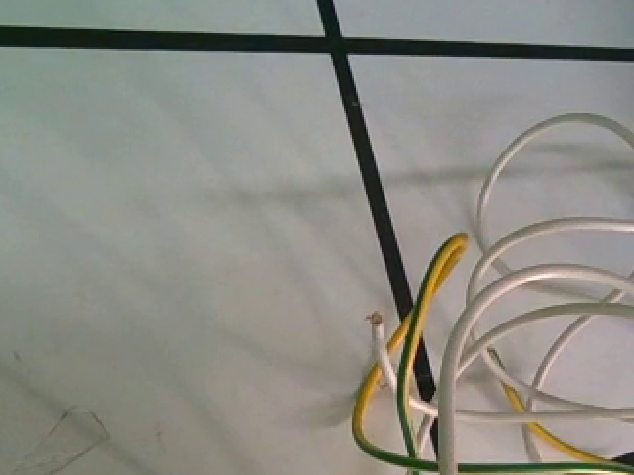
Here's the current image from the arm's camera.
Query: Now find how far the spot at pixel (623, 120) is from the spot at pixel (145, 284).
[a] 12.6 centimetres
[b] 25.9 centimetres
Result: a
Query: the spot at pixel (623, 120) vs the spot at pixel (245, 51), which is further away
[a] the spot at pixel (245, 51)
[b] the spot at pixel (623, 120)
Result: b
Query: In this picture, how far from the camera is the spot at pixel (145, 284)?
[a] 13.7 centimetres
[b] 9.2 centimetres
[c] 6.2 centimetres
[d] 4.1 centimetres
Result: a
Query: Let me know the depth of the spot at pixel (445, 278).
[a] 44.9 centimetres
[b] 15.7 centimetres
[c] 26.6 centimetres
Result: b
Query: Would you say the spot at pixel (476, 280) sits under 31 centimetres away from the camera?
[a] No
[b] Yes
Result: b
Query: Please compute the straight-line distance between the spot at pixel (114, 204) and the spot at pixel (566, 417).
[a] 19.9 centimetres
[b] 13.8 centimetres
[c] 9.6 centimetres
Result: c
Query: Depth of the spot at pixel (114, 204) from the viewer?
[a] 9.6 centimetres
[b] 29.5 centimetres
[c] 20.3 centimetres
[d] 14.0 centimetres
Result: d
